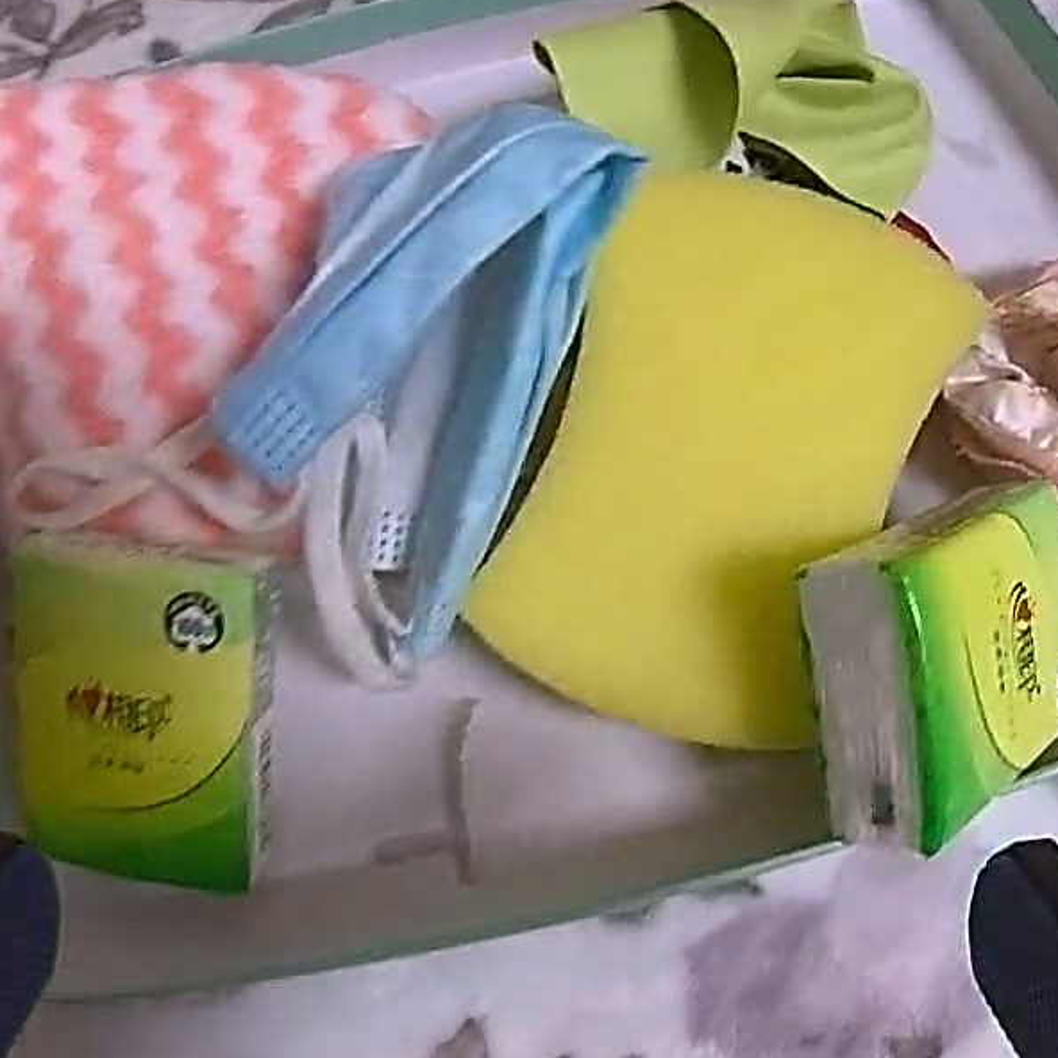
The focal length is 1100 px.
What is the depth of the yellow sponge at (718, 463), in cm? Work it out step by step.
Real size ≈ 9.8 cm
Edges: (617, 717), (825, 198)
Size in pixels = √((825 - 617)² + (717 - 198)²) = 559 px
Distance from the camera = focal length × real size / size in pixels = 1100 × 9.8 / 559 = 19.3 cm
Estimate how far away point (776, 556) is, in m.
0.182
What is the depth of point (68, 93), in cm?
20.6
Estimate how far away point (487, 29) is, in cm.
28.4
